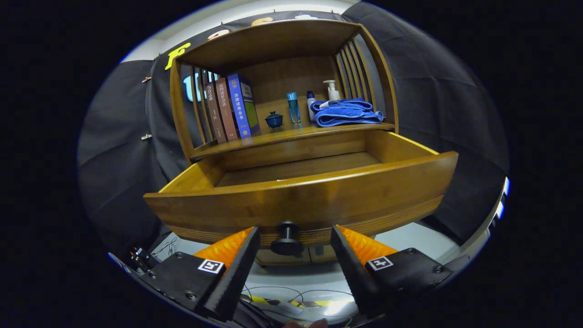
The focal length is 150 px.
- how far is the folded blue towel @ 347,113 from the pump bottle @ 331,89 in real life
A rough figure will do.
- approximately 25 centimetres
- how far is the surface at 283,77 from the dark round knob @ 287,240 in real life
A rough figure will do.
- approximately 66 centimetres
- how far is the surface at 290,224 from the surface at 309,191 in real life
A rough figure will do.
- approximately 5 centimetres
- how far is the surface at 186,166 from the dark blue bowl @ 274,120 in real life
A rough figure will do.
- approximately 97 centimetres
